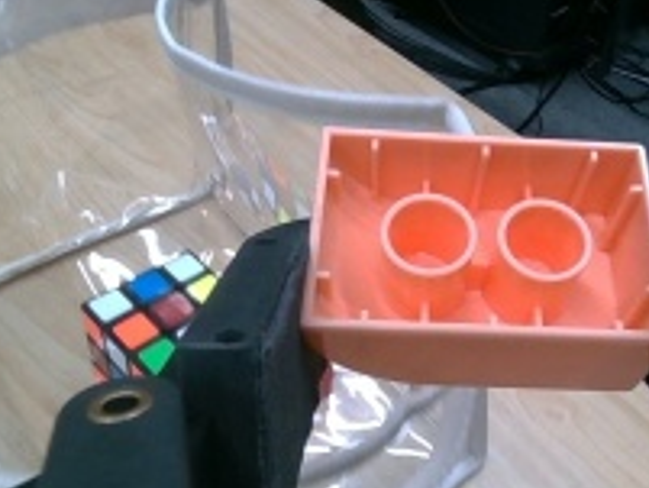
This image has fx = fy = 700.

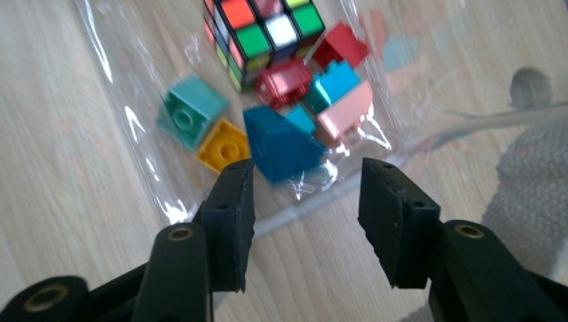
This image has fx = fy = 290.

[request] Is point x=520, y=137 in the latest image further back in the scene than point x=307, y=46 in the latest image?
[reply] yep
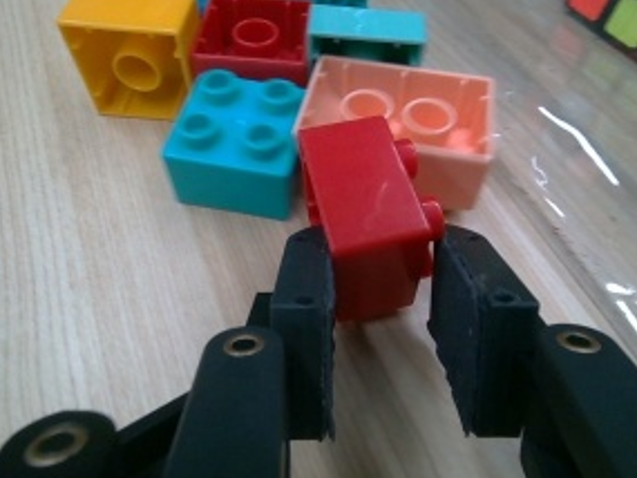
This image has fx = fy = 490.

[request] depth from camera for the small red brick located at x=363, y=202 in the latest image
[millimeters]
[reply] 85 millimetres
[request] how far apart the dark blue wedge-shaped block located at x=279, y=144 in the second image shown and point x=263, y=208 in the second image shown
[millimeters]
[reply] 59 millimetres
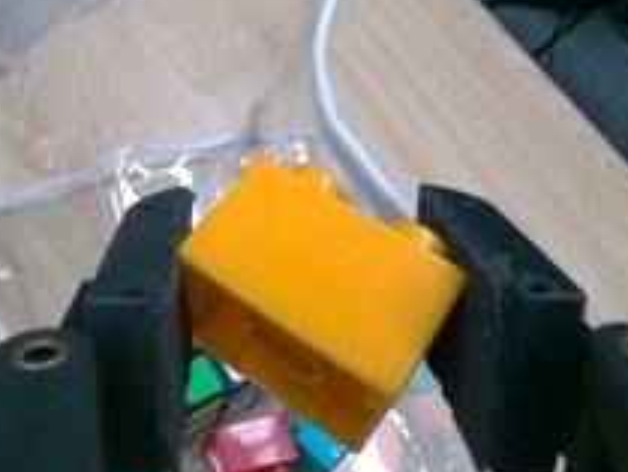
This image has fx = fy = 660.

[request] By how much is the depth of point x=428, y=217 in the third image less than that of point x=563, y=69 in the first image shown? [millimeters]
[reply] 1742 millimetres
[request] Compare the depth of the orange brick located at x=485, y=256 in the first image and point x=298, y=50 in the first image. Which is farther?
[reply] point x=298, y=50 in the first image
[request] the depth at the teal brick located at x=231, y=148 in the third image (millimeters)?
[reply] 120 millimetres
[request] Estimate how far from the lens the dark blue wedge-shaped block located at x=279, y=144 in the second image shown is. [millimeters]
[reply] 178 millimetres
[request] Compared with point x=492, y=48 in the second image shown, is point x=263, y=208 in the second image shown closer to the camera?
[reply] yep
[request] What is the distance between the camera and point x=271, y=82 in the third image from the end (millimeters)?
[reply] 191 millimetres
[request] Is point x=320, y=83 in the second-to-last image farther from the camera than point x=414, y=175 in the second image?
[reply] nope
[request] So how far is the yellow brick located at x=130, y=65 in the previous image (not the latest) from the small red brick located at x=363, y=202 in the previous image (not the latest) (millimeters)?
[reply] 93 millimetres
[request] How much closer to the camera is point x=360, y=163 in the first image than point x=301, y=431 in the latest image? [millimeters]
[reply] 172 millimetres
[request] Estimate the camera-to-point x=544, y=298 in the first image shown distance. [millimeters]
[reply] 86 millimetres
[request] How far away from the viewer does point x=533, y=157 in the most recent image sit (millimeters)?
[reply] 434 millimetres
